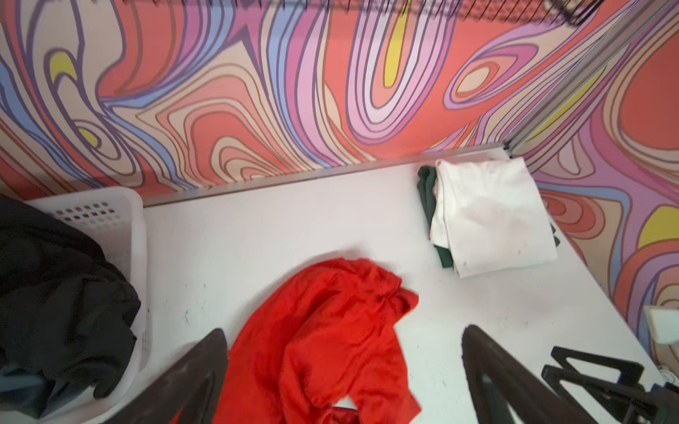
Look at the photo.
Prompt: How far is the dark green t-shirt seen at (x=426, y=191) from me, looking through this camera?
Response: 52 cm

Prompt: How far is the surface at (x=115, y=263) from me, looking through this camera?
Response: 39 cm

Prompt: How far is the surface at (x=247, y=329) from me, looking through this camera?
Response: 38 cm

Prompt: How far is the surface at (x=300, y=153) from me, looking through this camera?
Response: 51 cm

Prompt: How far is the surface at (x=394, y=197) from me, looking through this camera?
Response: 54 cm

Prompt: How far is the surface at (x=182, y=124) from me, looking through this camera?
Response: 38 cm

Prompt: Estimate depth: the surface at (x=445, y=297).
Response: 45 cm

